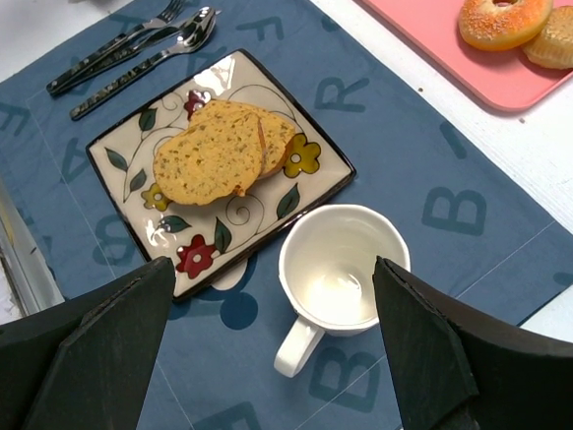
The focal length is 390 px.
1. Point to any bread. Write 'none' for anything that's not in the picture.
(216, 150)
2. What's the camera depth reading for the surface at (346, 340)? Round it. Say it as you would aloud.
thirteen inches
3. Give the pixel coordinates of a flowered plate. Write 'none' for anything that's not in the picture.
(260, 204)
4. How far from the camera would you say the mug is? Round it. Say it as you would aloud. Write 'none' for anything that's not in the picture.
twelve inches
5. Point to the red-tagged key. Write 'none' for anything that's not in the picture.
none
